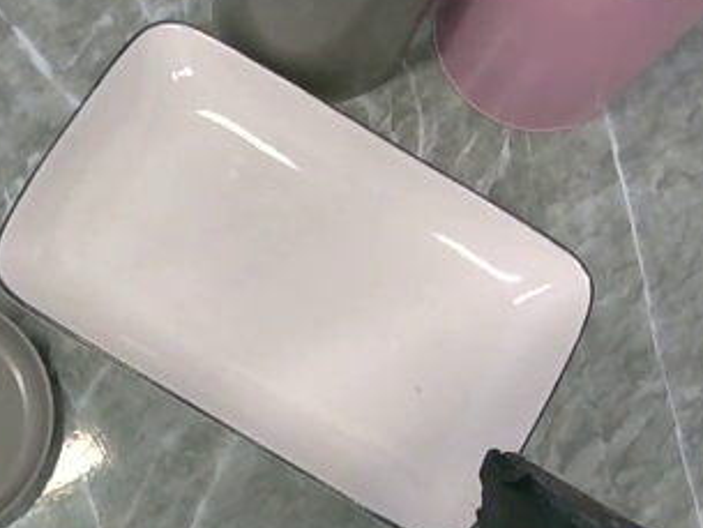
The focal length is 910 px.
So how far is the spot at pixel (496,35) from the spot at pixel (298,436)?
Options: 7.9 in | 3.9 in | 11.2 in | 5.6 in
7.9 in
So how far is the spot at pixel (501,236) from the spot at pixel (194,162)?
Options: 5.8 in | 11.1 in
5.8 in
So how far is the spot at pixel (406,222) from the spot at pixel (678,261)?
Options: 1.8 in | 3.2 in | 5.9 in
5.9 in
Find the distance between the spot at pixel (406,222) and the camera.
Options: 17.3 in | 37.3 in | 8.0 in
17.3 in
How far does the spot at pixel (501,236) lie from the point of view of this shot?
Options: 52.9 in | 30.1 in | 92.8 in | 17.2 in
17.2 in
i need the depth for the spot at pixel (139,314)
Options: 7.6 in | 3.6 in | 15.9 in | 33.4 in
15.9 in
Is the spot at pixel (298,436) further back in the scene than the spot at pixel (678,261)?
Options: No | Yes
No
